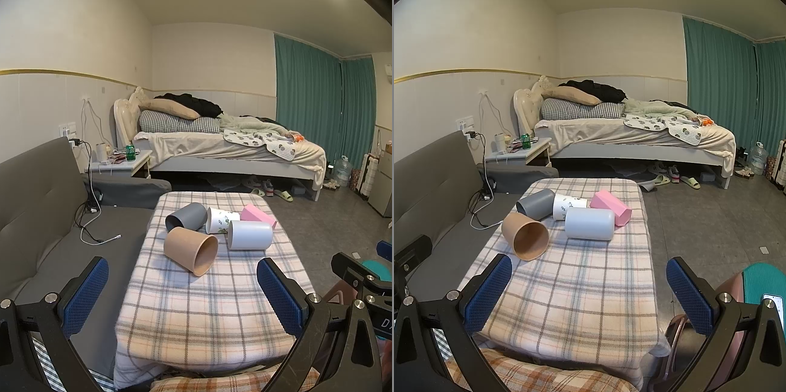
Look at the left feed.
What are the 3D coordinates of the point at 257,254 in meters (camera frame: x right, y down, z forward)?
(0.150, 0.140, 0.422)

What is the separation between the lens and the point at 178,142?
5.376 feet

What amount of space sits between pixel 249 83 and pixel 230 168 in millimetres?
1951

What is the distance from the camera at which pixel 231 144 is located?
1.62 meters

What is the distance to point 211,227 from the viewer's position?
459 mm

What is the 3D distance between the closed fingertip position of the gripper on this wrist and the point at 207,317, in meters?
0.23

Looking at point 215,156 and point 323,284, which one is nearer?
point 323,284

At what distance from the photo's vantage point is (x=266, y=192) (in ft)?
6.07

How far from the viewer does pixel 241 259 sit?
16.10 inches

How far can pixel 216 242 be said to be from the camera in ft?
1.26

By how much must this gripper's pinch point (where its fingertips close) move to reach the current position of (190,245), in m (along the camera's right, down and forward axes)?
(0.000, 0.050, 0.212)

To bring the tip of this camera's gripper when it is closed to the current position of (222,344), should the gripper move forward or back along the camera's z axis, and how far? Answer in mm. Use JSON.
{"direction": "forward", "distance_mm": 97}

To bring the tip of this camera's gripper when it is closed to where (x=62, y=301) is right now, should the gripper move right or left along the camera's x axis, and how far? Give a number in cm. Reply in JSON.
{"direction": "left", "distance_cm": 4.9}

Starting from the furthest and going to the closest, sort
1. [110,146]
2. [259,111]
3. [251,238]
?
[259,111]
[110,146]
[251,238]

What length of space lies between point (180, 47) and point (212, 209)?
313.1 centimetres

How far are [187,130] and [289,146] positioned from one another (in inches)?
39.60

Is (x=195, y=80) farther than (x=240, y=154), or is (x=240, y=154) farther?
(x=195, y=80)

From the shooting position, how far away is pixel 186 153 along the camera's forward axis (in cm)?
166.6

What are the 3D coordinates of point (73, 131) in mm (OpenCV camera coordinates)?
(-777, -429, 957)

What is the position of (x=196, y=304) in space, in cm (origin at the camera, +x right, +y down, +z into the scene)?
(0.4, 19.7, 29.8)

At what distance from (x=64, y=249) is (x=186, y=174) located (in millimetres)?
1618

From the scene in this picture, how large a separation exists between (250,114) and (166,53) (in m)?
1.75

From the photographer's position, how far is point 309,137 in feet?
9.57

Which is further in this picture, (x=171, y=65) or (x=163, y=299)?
(x=171, y=65)

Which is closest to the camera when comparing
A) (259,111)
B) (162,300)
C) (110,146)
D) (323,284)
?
(162,300)

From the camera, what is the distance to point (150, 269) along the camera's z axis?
371 mm

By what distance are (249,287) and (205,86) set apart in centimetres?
304.7
